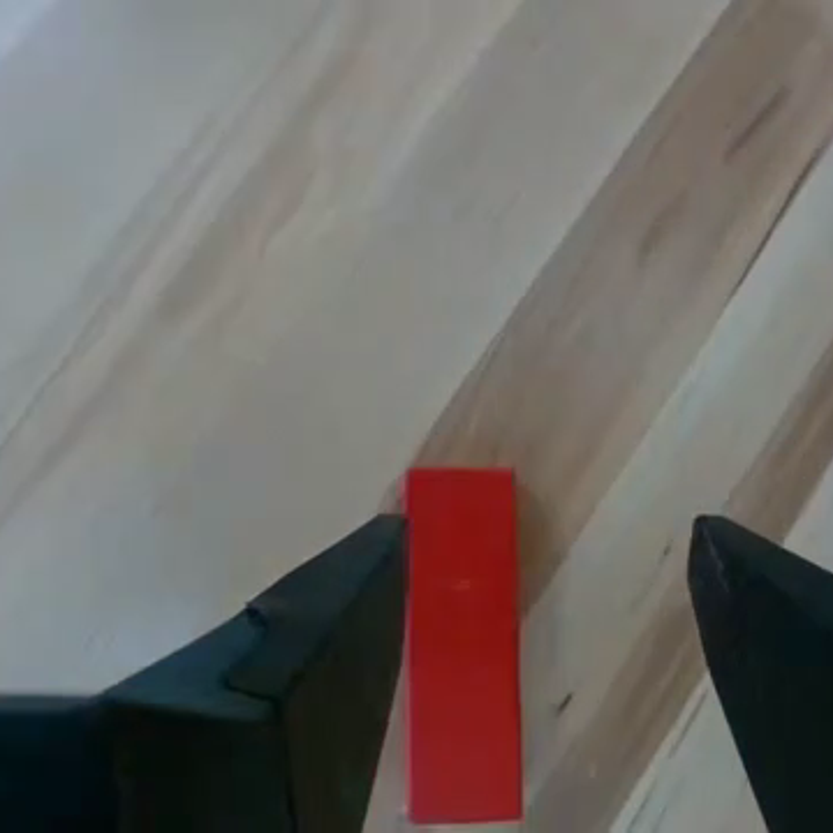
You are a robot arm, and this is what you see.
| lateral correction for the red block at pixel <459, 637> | Left. |
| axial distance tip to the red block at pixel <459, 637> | 0.04 m. |
